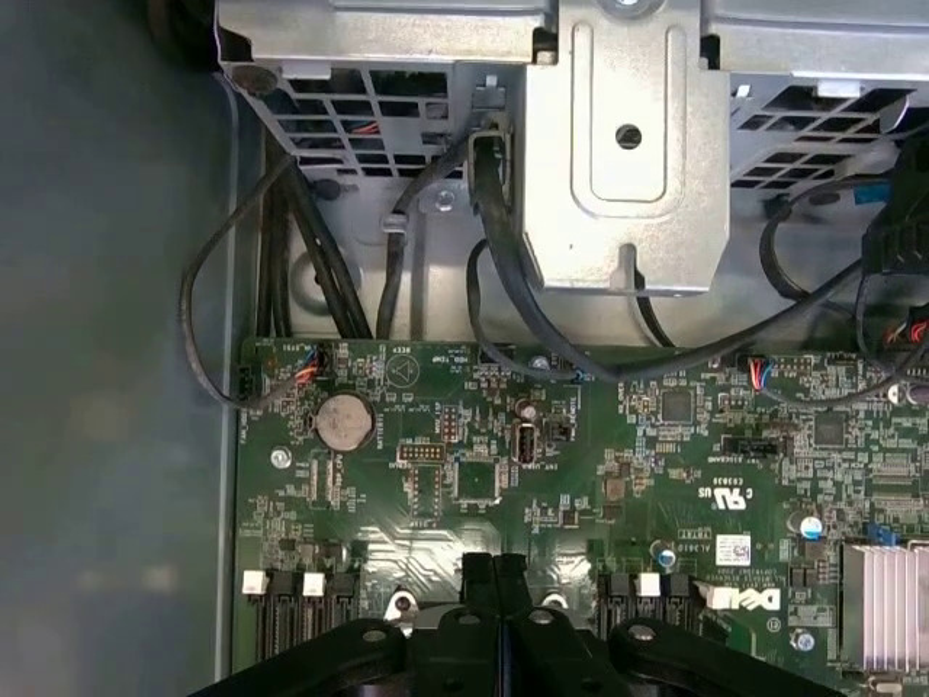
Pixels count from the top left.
Prompt: 0.04 m: is the coin cell battery wider than that? Yes or no?
Response: no

Prompt: How far is the finned heat sink @ (886, 601) away from the green motherboard @ (479, 437)? Report lengths in metres. Number only.
Response: 0.156

Prompt: How far off is the coin cell battery @ (344, 418) from the grey metal drive cage @ (627, 145)? Report lengths in metres. Number only.
Response: 0.130

